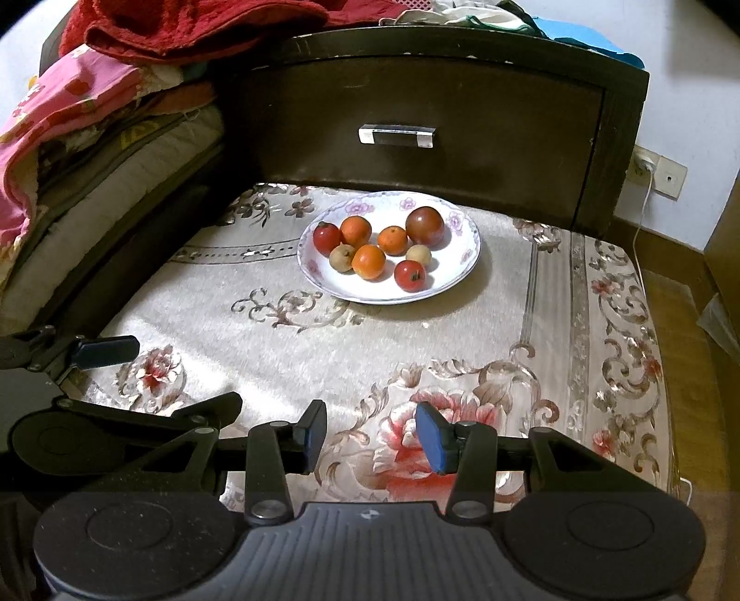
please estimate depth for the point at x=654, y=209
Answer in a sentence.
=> The camera is separated from the point at x=654, y=209 by 57.5 centimetres.
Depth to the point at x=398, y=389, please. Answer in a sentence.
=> By my estimate, the point at x=398, y=389 is 26.0 centimetres from the camera.
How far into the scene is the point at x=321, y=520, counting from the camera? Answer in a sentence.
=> The estimated depth of the point at x=321, y=520 from the camera is 5.4 centimetres.
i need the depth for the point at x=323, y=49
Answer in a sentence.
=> Looking through the camera, the point at x=323, y=49 is about 29.8 centimetres away.
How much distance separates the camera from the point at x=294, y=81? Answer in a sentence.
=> The camera depth at the point at x=294, y=81 is 34.5 centimetres.
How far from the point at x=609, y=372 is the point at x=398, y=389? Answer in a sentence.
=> Taking depth into account, the point at x=398, y=389 and the point at x=609, y=372 are 18.4 centimetres apart.
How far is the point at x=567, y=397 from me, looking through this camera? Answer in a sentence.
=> The image puts the point at x=567, y=397 at a depth of 23.3 centimetres.
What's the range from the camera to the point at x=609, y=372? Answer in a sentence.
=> The camera is separated from the point at x=609, y=372 by 24.0 centimetres.
